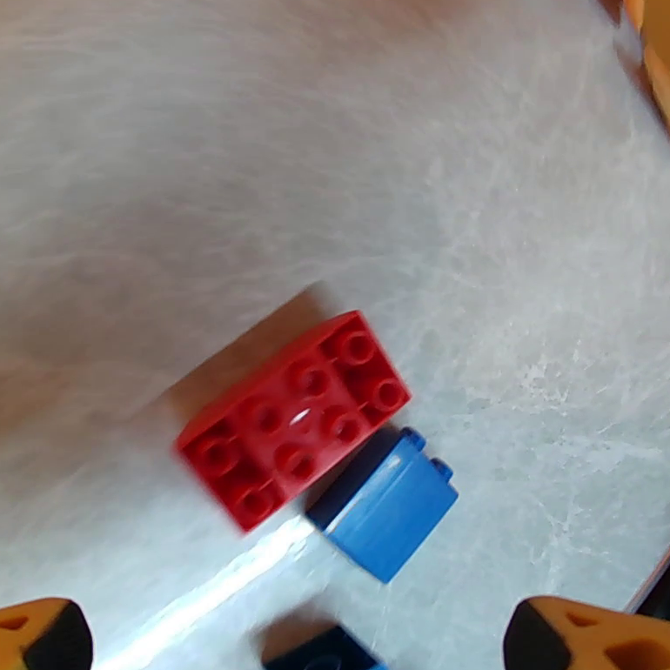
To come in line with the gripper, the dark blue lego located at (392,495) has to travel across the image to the left.
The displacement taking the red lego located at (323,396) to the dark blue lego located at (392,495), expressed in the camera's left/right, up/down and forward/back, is 0.9 inches to the right, 1.3 inches down and 0.6 inches forward.
